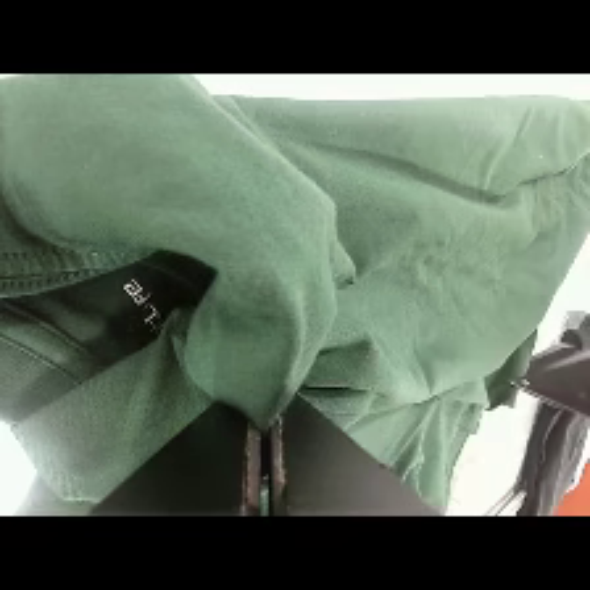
the spot at pixel (233, 90) distance from lens: 21.6 centimeters
the spot at pixel (401, 93) distance from lens: 29.9 centimeters
the spot at pixel (375, 90) distance from lens: 28.1 centimeters
the spot at pixel (280, 96) distance from lens: 23.2 centimeters
the spot at pixel (248, 90) distance from lens: 22.2 centimeters
the spot at pixel (543, 475) distance from lens: 74.2 centimeters
measured distance the spot at pixel (543, 475) to the spot at pixel (401, 93): 59.2 centimeters
